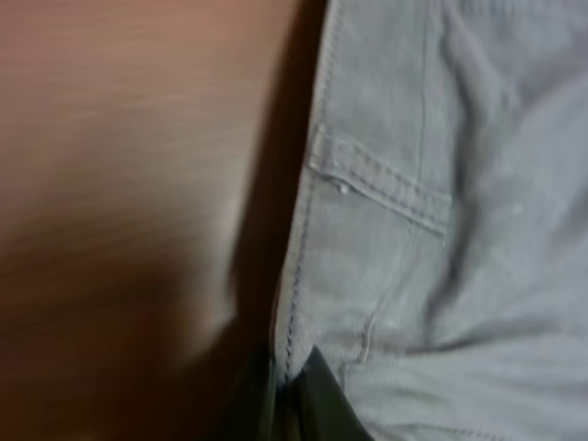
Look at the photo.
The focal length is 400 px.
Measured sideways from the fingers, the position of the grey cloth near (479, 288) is 2.5 inches to the right.
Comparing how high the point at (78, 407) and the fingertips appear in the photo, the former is lower.
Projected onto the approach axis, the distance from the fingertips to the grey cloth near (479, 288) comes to 1.5 inches.
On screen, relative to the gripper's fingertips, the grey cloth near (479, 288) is higher.
